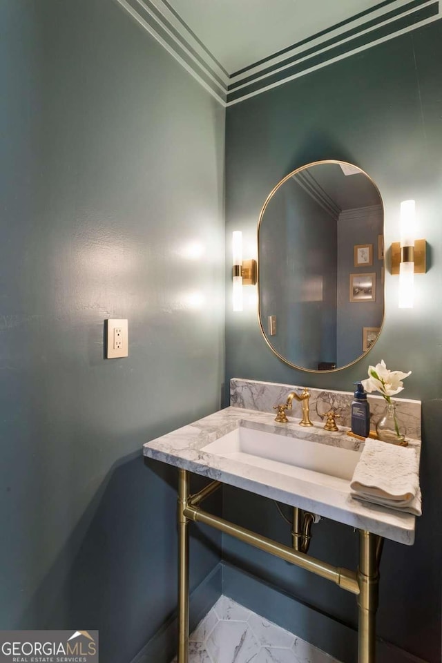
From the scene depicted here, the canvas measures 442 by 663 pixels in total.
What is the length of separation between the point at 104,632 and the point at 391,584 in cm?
100

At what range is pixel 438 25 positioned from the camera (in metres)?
1.05

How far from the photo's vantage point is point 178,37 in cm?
121

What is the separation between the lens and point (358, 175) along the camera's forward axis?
46.5 inches

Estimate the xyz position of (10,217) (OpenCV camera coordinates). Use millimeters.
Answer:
(-510, -277, 738)

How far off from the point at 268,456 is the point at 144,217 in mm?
1029

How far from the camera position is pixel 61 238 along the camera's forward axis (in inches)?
33.3

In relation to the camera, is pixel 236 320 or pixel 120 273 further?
pixel 236 320

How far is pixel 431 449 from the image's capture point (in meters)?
1.07

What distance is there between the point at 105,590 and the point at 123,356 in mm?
737

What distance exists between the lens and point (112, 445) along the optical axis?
992 millimetres

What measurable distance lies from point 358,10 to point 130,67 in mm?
901

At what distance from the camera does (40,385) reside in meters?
0.80

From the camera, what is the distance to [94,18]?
92cm

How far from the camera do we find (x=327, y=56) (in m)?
1.25

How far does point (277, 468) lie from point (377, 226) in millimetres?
992

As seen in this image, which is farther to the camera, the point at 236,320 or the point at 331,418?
the point at 236,320

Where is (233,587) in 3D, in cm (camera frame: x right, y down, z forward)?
(6, 124, 147)

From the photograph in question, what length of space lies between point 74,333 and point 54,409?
0.22 meters

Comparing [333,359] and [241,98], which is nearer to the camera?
[333,359]

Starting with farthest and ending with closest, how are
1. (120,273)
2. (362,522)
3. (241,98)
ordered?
(241,98)
(120,273)
(362,522)

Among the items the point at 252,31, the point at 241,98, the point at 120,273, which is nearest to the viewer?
the point at 120,273

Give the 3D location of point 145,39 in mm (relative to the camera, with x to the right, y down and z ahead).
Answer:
(-270, -1046, 1088)
